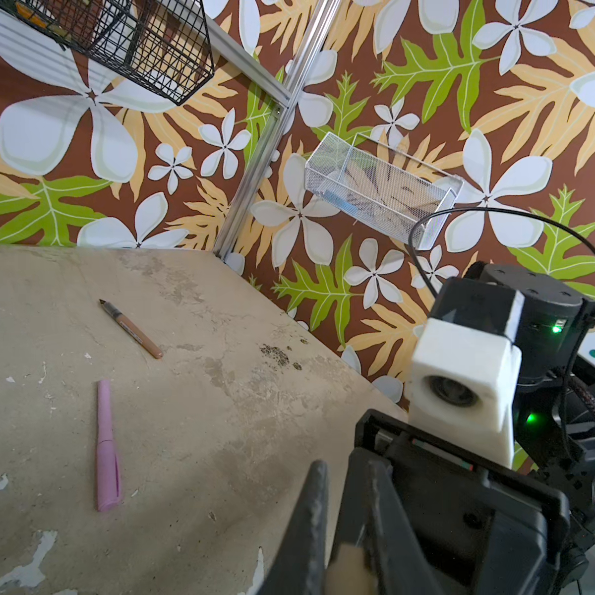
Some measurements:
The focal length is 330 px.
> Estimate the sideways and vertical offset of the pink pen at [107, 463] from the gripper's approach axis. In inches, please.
8.0 left and 6.5 down
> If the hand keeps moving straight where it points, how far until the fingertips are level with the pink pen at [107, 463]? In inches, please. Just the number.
5.4
